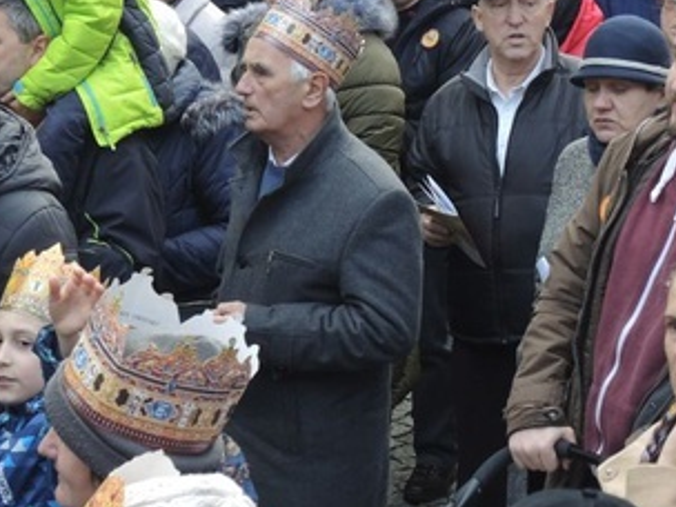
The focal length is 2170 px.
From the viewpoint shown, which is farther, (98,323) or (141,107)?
(141,107)

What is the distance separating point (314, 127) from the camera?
5401 mm

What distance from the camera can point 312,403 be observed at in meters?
5.36

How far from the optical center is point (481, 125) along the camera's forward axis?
6.61 meters

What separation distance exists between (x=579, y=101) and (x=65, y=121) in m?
1.55

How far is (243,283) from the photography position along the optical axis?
5433 mm

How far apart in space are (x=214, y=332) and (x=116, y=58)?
9.54ft

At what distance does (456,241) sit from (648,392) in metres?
2.02

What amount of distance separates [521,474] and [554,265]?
84 cm

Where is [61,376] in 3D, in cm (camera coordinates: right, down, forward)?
(-48, 21, 380)

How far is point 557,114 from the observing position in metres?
6.56

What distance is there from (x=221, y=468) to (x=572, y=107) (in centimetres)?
302

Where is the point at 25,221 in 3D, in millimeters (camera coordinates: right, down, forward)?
(-711, -74, 4960)

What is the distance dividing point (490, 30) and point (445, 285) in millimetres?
852

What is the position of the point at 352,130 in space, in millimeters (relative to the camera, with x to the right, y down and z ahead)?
(46, -396, 6956)

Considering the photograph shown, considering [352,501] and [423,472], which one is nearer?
[352,501]

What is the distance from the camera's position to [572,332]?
4.99 meters

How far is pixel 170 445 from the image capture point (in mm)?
3709

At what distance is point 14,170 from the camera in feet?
16.5

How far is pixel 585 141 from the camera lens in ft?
20.1

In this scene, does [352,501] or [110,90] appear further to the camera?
[110,90]

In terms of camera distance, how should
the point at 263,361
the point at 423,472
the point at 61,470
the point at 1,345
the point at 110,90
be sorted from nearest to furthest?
the point at 61,470
the point at 1,345
the point at 263,361
the point at 110,90
the point at 423,472

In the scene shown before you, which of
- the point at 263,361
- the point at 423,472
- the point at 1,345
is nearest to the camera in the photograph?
the point at 1,345
